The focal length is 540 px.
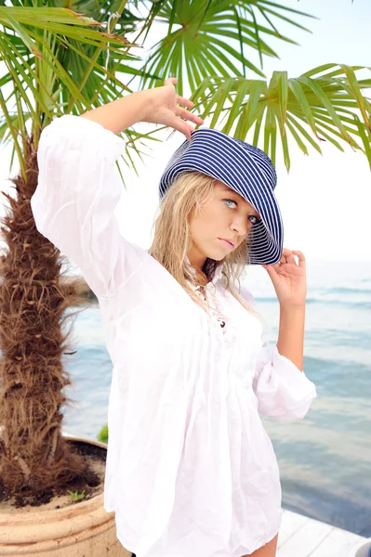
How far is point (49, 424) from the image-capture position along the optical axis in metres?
1.61

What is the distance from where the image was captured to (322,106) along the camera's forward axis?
1.38 metres

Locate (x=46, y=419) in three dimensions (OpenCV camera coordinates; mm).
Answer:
(-412, 419, 1605)

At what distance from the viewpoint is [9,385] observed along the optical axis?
157 centimetres

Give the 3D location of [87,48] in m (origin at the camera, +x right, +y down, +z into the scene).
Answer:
(-0.28, -0.66, 1.54)

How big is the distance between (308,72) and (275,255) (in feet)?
1.63

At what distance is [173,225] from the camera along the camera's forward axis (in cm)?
99

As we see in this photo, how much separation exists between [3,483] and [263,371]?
100cm

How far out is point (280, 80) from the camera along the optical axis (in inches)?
46.2

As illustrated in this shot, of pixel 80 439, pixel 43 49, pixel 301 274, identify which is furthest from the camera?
pixel 80 439

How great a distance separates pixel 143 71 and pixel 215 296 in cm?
83

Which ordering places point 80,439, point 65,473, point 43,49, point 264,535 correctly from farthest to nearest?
1. point 80,439
2. point 65,473
3. point 43,49
4. point 264,535

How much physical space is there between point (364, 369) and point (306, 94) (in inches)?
255

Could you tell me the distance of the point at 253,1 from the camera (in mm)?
1545

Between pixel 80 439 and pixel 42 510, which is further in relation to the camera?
pixel 80 439

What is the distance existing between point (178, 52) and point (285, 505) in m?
3.28

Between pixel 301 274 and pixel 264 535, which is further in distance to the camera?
pixel 301 274

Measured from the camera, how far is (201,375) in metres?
0.89

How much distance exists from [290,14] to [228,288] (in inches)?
331

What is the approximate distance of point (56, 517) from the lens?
1.44 metres

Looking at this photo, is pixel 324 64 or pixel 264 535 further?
pixel 324 64

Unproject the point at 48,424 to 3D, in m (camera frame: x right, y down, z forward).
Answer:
(-0.41, 0.44, 1.61)

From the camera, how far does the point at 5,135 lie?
1.87 metres
